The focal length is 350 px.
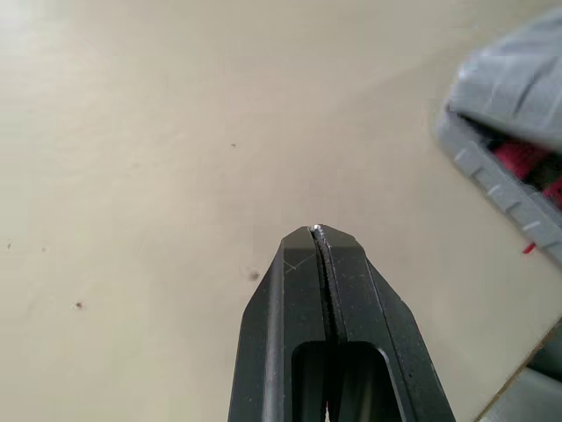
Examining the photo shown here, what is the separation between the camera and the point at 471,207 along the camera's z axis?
19.1 centimetres

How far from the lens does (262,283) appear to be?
0.241ft

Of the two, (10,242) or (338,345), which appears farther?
(10,242)

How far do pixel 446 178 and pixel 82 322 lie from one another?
0.19 m

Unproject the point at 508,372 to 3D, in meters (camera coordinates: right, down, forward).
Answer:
(0.107, 0.076, 0.162)

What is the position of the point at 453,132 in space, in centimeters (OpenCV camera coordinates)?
(9.3, -4.3, 18.6)

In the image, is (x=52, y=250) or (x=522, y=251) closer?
(x=52, y=250)

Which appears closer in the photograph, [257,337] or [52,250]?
[257,337]

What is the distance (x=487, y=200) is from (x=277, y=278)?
0.562 feet

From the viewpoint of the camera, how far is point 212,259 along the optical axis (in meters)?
0.15

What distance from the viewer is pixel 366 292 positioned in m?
0.07

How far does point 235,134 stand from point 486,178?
137mm

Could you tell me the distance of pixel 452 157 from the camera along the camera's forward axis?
197 millimetres

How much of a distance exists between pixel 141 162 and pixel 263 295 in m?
0.13

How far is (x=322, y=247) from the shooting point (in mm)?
80

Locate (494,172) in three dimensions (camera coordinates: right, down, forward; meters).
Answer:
(0.111, -0.020, 0.179)

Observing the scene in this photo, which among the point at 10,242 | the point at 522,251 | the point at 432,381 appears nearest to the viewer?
the point at 432,381

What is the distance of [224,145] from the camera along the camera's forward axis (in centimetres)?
18.1

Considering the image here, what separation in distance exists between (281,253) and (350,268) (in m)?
0.02

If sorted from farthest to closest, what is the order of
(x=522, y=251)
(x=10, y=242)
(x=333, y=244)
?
1. (x=522, y=251)
2. (x=10, y=242)
3. (x=333, y=244)

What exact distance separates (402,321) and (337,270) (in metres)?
0.01

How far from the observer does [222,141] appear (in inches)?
7.17

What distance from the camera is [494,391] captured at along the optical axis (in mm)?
157
